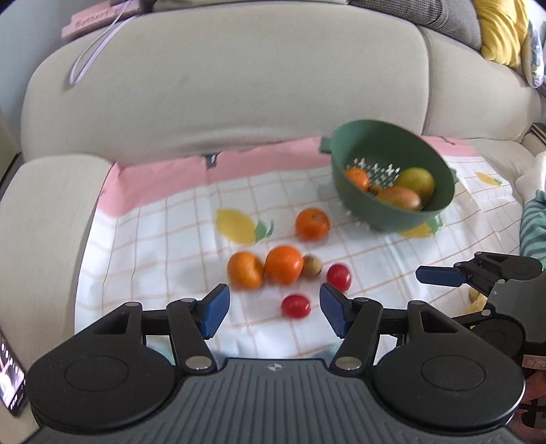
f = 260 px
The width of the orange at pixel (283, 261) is 4.2 centimetres.
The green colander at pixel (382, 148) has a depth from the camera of 40.4 centimetres.
